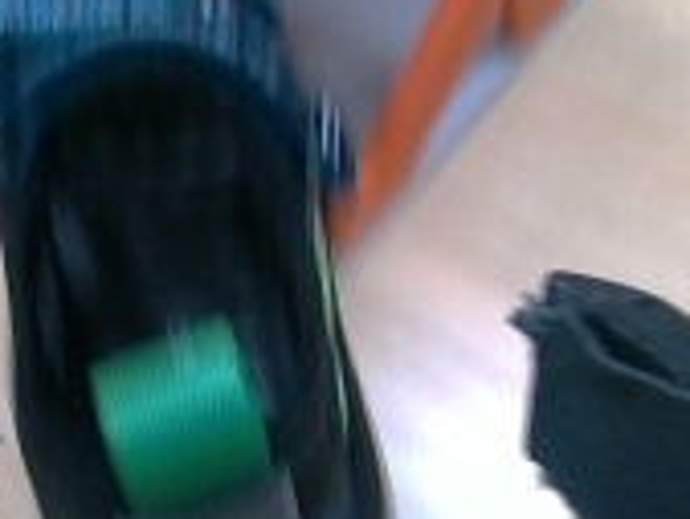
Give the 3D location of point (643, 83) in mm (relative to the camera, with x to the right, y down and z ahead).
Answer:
(95, -58, 314)

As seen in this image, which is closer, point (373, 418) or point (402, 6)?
point (373, 418)

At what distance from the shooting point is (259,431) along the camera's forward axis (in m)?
0.143

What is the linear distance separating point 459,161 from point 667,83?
0.083 meters

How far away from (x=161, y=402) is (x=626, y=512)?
73mm

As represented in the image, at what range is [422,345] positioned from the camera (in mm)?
239

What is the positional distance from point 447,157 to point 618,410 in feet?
0.650

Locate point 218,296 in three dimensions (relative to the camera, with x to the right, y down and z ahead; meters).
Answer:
(-0.022, 0.006, 0.148)

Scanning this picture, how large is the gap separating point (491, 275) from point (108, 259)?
13.7 centimetres

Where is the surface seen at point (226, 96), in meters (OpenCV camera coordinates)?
(-0.020, -0.027, 0.147)

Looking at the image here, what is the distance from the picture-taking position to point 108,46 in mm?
140

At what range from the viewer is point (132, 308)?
0.144 m

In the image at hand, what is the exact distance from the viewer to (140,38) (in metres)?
0.141

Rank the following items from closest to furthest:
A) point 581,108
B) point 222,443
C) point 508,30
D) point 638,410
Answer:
1. point 638,410
2. point 222,443
3. point 508,30
4. point 581,108

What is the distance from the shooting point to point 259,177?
5.91 inches

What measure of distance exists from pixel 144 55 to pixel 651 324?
0.088 metres

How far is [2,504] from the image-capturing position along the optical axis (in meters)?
0.195

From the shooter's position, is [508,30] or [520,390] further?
[508,30]

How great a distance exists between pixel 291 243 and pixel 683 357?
0.080 m

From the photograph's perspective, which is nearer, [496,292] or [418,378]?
[418,378]

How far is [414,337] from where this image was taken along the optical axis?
24.1 cm

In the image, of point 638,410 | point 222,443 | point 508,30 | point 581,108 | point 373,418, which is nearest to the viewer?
point 638,410

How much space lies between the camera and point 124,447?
0.137 metres
